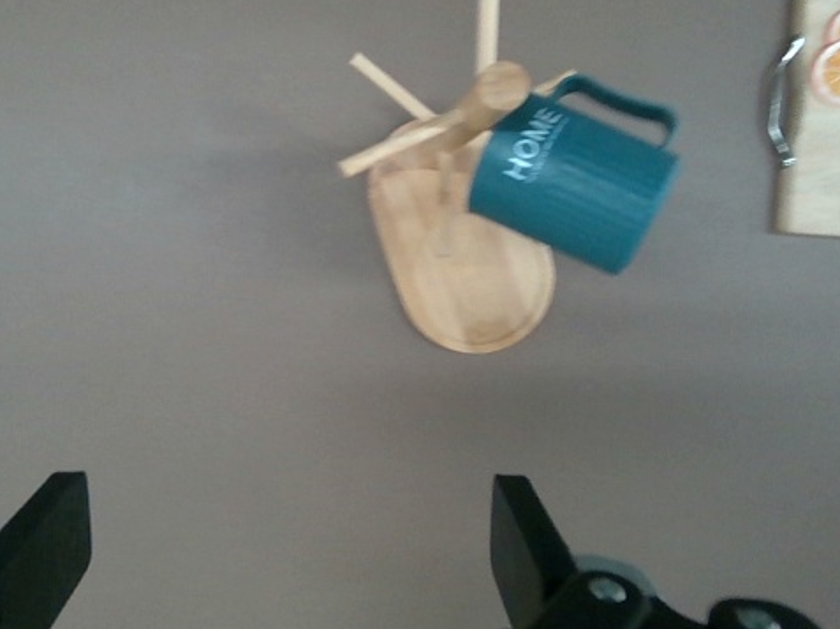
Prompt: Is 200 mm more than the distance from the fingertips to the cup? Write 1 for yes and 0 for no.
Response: 0

